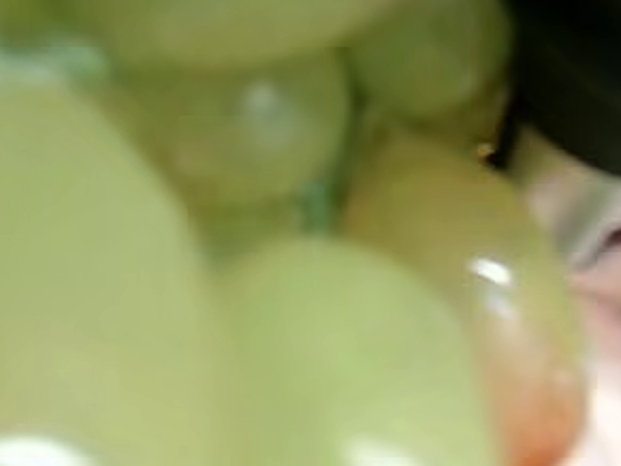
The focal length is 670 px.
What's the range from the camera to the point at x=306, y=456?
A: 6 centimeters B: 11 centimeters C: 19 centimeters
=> A
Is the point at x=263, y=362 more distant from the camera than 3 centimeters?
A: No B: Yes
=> B
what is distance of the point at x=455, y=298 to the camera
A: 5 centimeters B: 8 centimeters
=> B
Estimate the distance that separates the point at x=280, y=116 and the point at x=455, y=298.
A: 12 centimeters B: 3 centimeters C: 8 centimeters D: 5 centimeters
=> B
